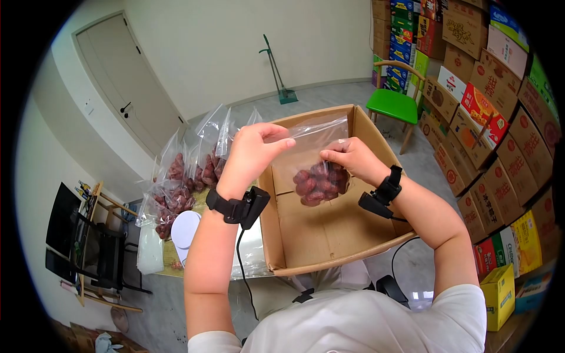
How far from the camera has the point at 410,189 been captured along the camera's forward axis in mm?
262

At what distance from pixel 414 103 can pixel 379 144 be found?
1.04 meters

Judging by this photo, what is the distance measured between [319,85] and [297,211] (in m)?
2.21

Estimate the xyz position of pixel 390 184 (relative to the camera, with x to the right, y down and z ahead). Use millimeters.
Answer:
(167, 2, 275)

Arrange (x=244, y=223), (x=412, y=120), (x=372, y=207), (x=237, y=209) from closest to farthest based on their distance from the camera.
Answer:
(x=237, y=209) < (x=244, y=223) < (x=372, y=207) < (x=412, y=120)

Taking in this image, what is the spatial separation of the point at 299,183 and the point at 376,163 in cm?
15.0

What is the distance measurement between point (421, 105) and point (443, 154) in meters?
0.58

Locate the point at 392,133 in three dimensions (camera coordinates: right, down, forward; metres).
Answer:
(0.994, -0.494, 1.553)

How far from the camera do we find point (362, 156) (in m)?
0.29

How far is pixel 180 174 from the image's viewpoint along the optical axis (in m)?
0.57

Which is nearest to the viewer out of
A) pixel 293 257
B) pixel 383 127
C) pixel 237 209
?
pixel 237 209

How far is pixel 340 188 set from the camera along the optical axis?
0.36 m

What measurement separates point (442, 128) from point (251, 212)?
175.2 cm

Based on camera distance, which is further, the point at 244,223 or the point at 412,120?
the point at 412,120

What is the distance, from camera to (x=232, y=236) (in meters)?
0.27

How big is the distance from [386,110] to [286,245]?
3.895 feet

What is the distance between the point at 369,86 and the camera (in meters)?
2.05

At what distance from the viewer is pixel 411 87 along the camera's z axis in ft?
4.70

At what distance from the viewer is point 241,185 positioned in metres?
0.23

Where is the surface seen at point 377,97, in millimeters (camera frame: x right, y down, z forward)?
(655, -655, 1157)

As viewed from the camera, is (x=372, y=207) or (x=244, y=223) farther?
(x=372, y=207)

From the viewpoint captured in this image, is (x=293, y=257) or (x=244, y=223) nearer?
(x=244, y=223)

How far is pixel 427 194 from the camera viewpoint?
0.25m
